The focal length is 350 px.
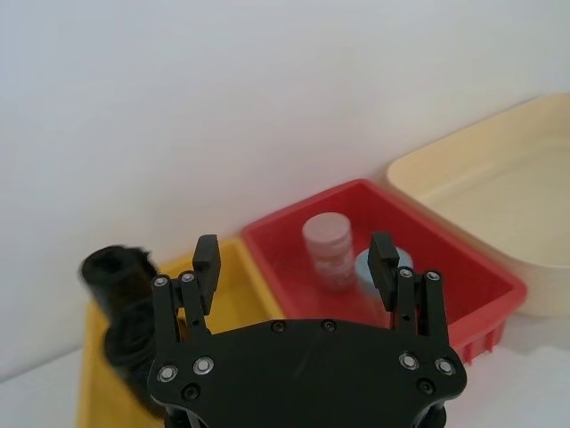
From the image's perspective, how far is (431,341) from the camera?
0.111 metres

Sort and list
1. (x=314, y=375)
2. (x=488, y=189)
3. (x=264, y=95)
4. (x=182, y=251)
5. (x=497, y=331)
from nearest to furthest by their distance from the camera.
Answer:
(x=314, y=375) → (x=497, y=331) → (x=264, y=95) → (x=182, y=251) → (x=488, y=189)

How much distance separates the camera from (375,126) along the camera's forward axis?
0.458 metres

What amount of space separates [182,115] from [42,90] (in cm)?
11.8

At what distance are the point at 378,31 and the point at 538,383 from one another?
387 millimetres

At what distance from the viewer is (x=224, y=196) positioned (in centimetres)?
42.1

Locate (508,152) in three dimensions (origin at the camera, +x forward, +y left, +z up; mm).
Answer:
(555, -358, 100)

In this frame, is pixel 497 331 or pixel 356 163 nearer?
pixel 497 331

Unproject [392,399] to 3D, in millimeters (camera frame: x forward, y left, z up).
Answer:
(95, -29, -50)

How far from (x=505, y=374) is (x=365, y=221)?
0.810 ft

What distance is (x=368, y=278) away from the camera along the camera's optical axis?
0.317m

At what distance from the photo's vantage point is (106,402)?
0.316m

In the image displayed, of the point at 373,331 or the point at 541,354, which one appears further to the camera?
the point at 541,354

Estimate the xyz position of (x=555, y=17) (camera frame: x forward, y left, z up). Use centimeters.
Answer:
(50.7, -39.5, 28.8)

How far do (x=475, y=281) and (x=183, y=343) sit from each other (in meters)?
0.308

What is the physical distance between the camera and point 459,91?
494 millimetres

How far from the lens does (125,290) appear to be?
265 millimetres

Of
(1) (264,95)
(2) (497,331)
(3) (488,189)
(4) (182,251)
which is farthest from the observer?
(3) (488,189)

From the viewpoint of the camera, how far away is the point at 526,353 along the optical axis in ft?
1.036

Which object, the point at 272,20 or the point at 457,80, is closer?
the point at 272,20

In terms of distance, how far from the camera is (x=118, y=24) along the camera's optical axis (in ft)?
0.964

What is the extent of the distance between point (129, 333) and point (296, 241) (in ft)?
0.970

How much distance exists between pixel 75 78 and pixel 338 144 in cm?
29.1
